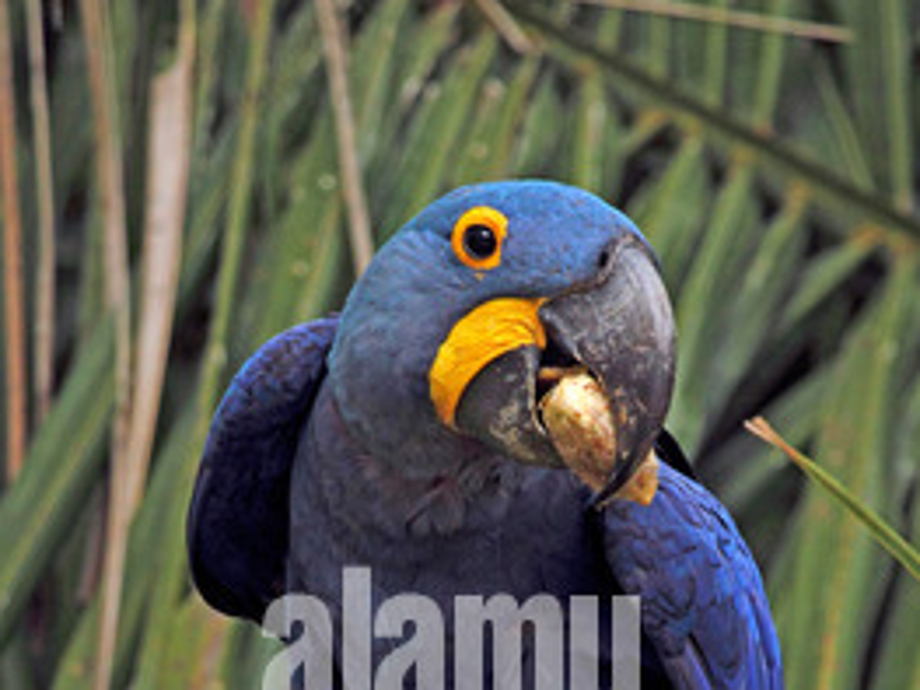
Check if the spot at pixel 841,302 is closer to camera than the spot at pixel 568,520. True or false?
False.
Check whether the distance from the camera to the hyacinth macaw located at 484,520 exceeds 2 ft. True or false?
True.
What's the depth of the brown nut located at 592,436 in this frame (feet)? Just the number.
4
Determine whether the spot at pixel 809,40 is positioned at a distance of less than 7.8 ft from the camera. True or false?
True.
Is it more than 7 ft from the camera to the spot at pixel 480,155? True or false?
False.
